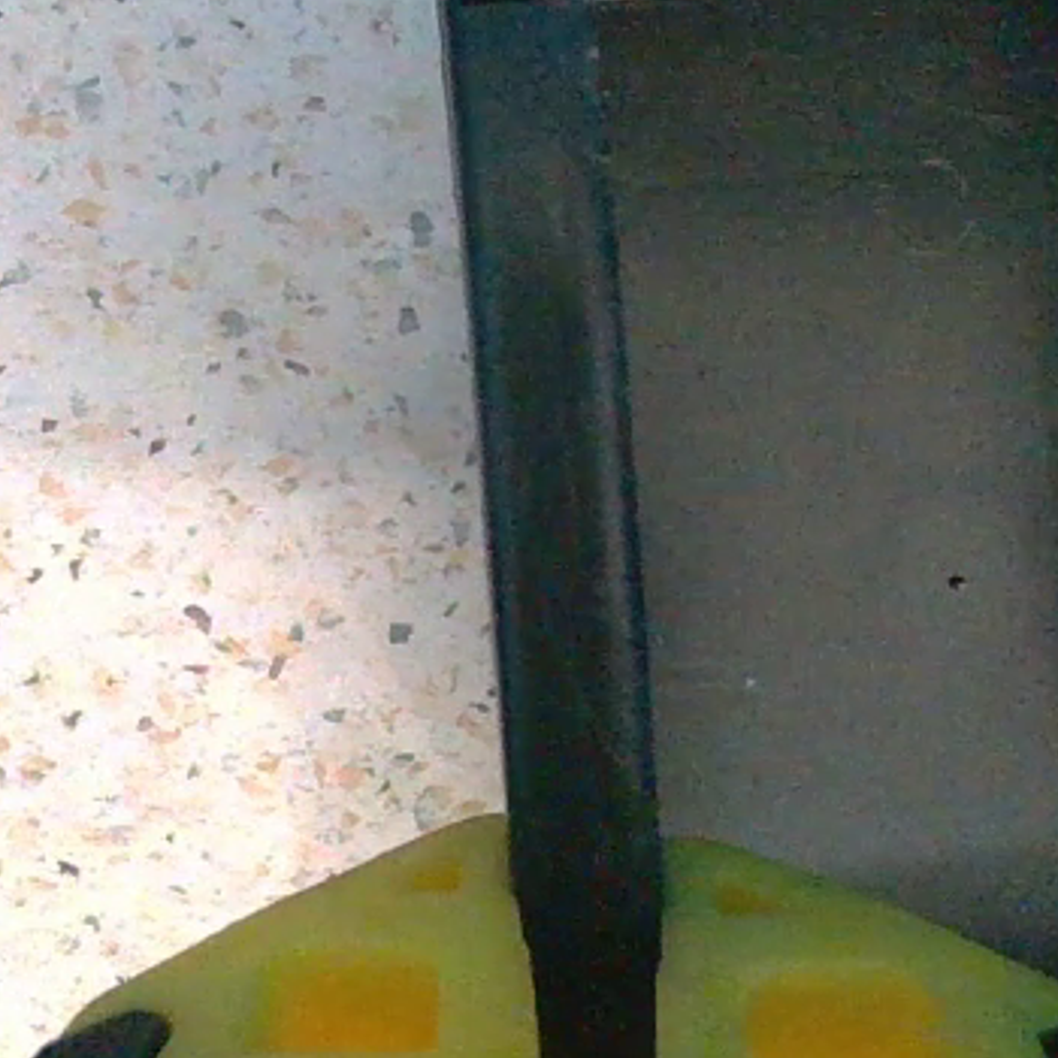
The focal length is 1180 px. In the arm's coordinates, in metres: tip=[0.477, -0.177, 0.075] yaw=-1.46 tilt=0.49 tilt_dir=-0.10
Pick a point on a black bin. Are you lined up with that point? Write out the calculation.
Black bin: at (947, 500)
Spot straight below the gripper: (552, 735)
Offset right in the image ≈ 0.051 m
Offset up in the image ≈ 0.030 m
Image right, in the arm's axes = (cos(yaw), sin(yaw)) = (cos(-1.46), sin(-1.46)) = (0.111, -0.994)
Image up, in the arm's axes = (-sin(yaw), cos(yaw)) = (0.994, 0.111)
Move = offset right × image right + offset up × image up = 0.051 × (0.111, -0.994) + 0.030 × (0.994, 0.111) = (0.035, -0.047) m
Target = tip + move = (0.477, -0.177) + (0.035, -0.047) = (0.512, -0.224) m
Distance to move = √(0.035² + (-0.047)²) = 0.059 m
Lined up (within 0.02 m)? 0.059 ≥ 0.02, so no
